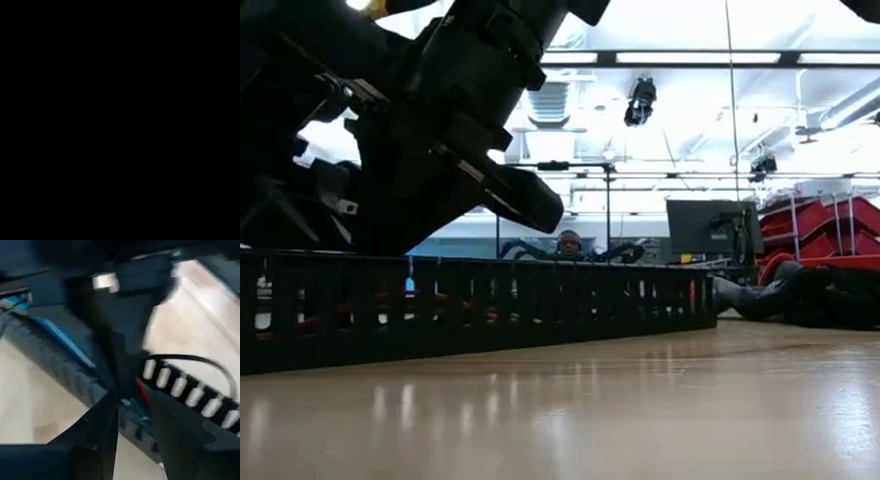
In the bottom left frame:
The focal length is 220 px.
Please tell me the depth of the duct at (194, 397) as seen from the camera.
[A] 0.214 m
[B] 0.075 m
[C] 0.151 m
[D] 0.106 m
[C] 0.151 m
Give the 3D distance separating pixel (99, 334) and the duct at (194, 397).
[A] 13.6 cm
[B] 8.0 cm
[B] 8.0 cm
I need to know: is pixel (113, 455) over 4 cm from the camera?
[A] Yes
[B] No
[A] Yes
